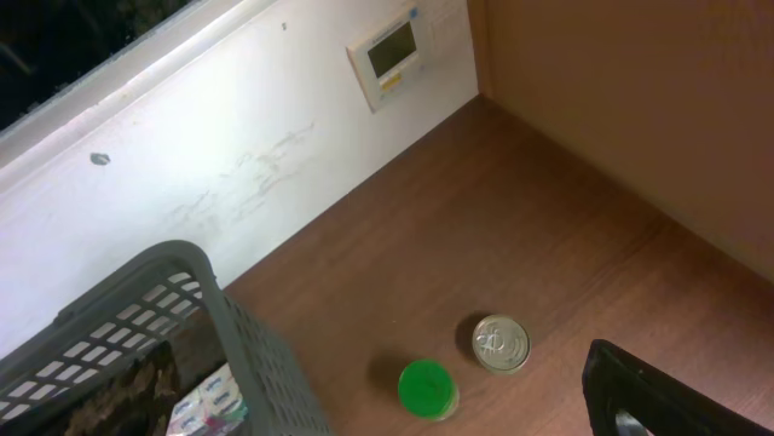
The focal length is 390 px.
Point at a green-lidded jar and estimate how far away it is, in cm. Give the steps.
Pixel: (428, 393)
Endpoints: (409, 411), (447, 372)
Apparent span = √((447 − 409)² + (411 − 372)²) = 54 px
Physical span ≈ 6.5 cm
Depth = focal length × physical span ÷ apparent span = 390 × 6.5 ÷ 54 = 46.9 cm
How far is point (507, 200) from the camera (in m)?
0.663
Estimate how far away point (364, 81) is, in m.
0.607
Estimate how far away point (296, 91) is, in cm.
55.8
